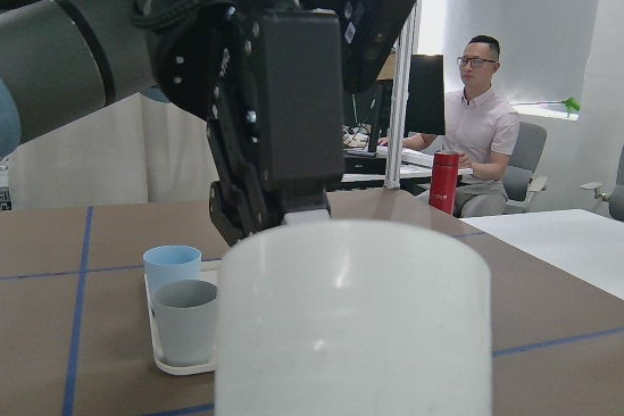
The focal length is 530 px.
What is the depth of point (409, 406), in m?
0.135
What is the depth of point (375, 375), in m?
0.135
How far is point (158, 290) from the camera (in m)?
0.617
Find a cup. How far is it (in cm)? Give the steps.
Position in the image: (185, 342)
Edge pixels: (185, 280), (185, 366)
Size in pixels = 366 - 280 = 86 px
Actual size ≈ 10.1 cm
Depth = focal length × actual size / size in pixels = 530 × 10.1 / 86 = 62.2 cm
